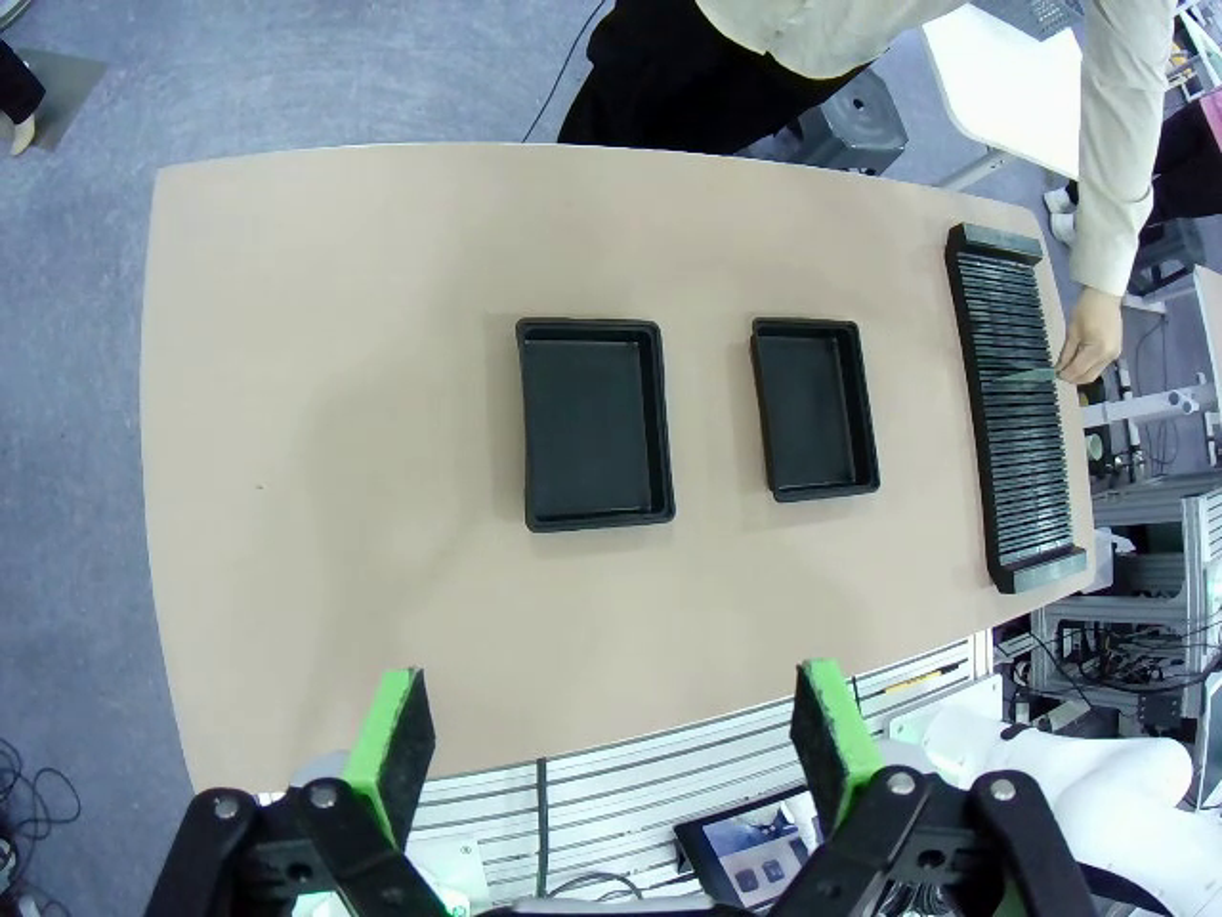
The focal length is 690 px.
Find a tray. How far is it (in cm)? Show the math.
Location: (592, 373)
Endpoints: (525, 426), (664, 420)
Size in the image = √((664 - 525)² + (426 - 420)²) = 139 px
Physical size ≈ 13.0 cm
Distance = focal length × physical size / size in the image = 690 × 13.0 / 139 = 64.5 cm
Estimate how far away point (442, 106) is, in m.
1.494
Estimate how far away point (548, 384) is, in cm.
63.2
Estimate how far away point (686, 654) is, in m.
0.656
